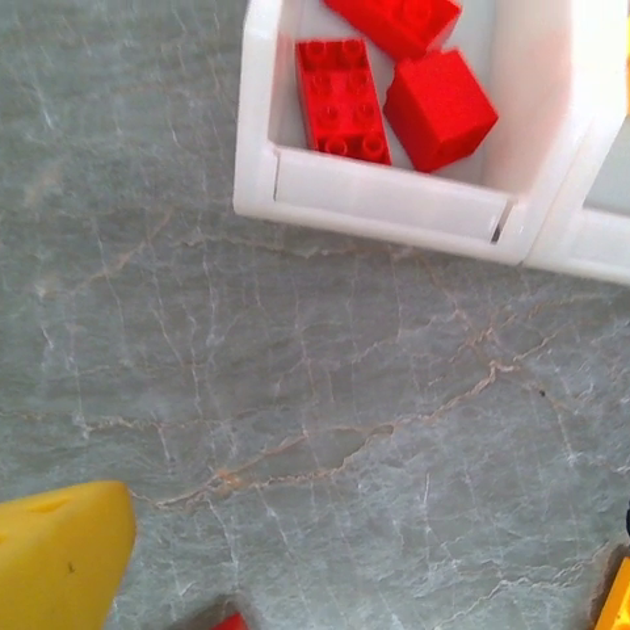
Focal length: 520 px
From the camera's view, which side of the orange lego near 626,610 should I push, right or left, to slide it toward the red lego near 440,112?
right
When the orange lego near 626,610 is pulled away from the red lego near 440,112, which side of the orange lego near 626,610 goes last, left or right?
left
